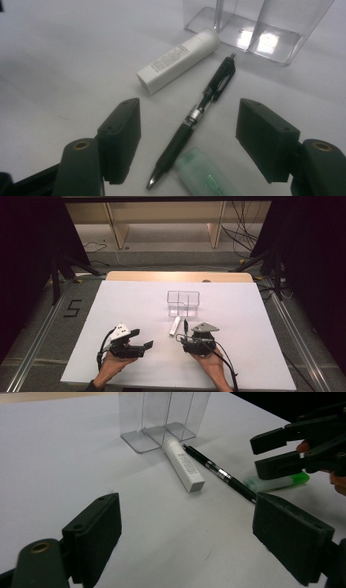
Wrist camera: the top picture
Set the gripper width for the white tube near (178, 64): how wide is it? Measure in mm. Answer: My estimate is 25 millimeters.
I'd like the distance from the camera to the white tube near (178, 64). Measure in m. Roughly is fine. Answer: I'd say 0.17 meters.
